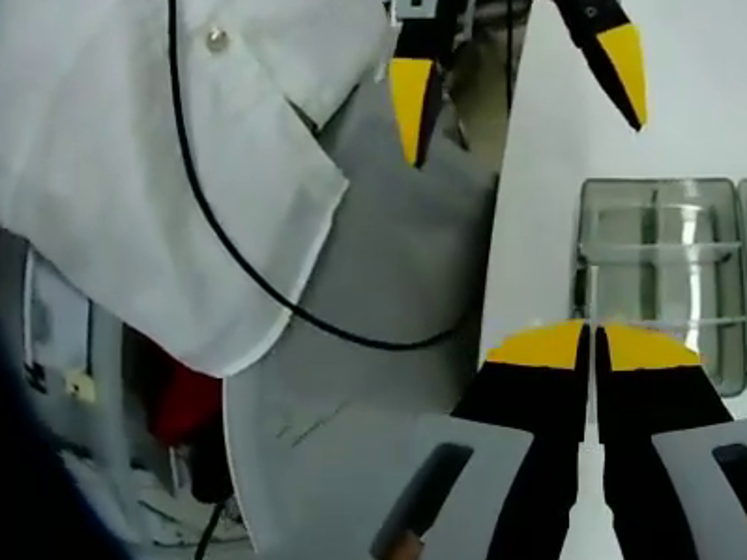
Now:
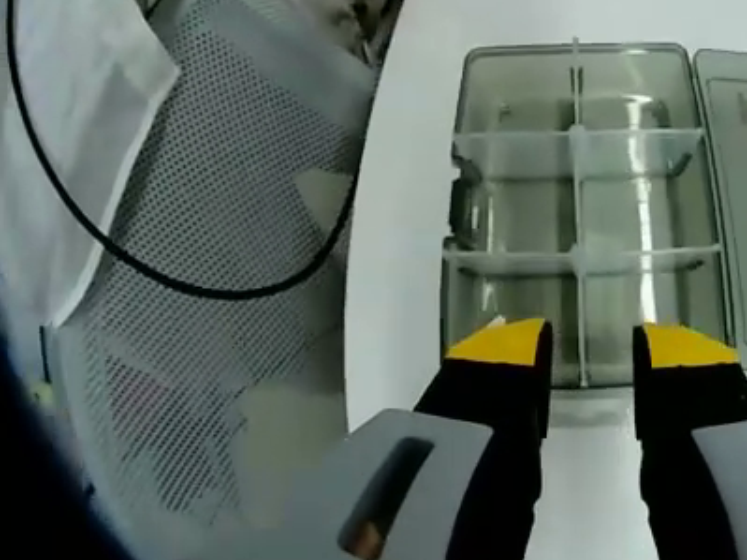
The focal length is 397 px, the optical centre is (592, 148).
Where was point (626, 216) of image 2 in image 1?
[685, 292]
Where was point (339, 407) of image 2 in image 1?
hidden
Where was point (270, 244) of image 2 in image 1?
[420, 309]
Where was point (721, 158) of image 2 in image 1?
out of view
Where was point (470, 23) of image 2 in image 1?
[567, 137]
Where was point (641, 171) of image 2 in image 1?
[697, 262]
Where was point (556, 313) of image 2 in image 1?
hidden
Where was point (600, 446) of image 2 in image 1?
hidden
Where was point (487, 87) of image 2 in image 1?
[591, 201]
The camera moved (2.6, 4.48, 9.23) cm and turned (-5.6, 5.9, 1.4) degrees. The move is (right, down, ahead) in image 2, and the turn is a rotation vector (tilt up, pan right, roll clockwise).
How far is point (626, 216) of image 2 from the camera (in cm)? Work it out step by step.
Match in image 1: (685, 292)
Lens distortion: too large to triangulate
Estimated depth ≈ 20.7 cm
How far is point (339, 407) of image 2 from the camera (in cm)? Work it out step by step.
Match in image 1: hidden, so can't triangulate
Estimated depth ≈ 15.6 cm
